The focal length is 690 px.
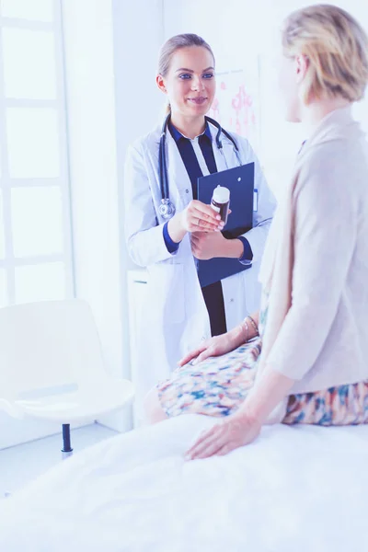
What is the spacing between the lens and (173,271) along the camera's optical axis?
84.3 inches

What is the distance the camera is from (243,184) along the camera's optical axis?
195 cm

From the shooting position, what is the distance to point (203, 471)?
0.99 m

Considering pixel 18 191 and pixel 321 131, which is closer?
pixel 321 131

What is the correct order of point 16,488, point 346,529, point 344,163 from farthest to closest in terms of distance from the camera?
point 16,488, point 344,163, point 346,529

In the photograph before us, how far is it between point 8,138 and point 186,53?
136cm

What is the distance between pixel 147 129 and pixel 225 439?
7.48 ft

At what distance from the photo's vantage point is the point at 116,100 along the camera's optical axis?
302cm

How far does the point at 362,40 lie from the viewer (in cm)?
114

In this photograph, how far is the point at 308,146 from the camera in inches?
44.7

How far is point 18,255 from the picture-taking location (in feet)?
10.6

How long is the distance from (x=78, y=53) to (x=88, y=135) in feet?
1.25

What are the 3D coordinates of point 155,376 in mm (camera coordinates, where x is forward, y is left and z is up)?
(2244, 92, -329)

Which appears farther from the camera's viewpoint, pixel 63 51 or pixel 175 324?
pixel 63 51

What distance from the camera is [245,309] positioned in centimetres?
220

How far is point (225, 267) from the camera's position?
2148 millimetres

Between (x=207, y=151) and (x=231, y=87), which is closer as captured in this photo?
(x=207, y=151)

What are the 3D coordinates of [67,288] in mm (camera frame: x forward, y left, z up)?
(3422, 580, -62)

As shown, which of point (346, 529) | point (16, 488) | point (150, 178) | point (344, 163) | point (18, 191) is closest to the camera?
point (346, 529)

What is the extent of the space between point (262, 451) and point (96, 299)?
7.63ft

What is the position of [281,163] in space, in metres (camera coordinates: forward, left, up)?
(2.71, -0.38, 0.44)

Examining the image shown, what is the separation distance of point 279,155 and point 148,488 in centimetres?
196

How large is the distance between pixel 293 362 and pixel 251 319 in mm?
411
